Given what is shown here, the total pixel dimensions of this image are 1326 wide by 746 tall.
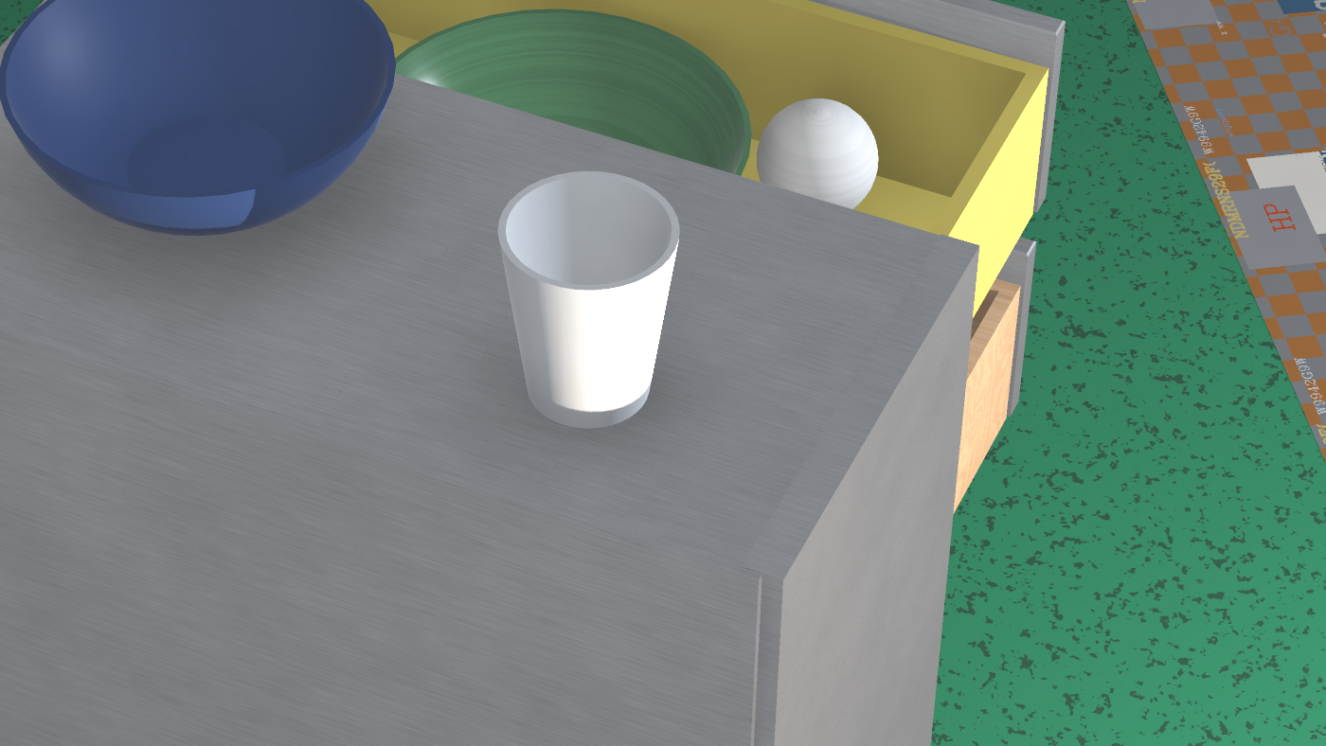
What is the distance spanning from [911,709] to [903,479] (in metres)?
0.189

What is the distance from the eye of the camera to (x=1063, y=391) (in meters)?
2.241

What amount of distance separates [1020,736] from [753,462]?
0.640 metres

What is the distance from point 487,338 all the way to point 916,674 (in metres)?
0.300

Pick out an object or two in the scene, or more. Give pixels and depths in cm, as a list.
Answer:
- bowl (197,104): 158.8 cm

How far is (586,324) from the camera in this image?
1405 millimetres

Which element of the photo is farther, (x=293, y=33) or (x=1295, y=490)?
(x=1295, y=490)

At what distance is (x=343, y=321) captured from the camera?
1.497m

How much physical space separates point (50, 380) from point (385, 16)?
394mm

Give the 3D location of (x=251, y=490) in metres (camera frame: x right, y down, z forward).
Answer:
(-0.165, 0.047, 1.488)

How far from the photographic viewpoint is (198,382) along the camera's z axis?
1.469 m

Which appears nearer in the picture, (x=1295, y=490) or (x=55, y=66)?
(x=55, y=66)

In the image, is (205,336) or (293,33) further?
(293,33)

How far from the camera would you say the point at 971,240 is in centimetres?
164.4

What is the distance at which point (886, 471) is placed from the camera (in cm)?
149.9

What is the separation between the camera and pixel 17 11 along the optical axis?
249.7cm

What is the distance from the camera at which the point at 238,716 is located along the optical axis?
62.64 inches

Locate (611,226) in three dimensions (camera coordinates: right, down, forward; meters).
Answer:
(-0.020, -0.057, 1.450)
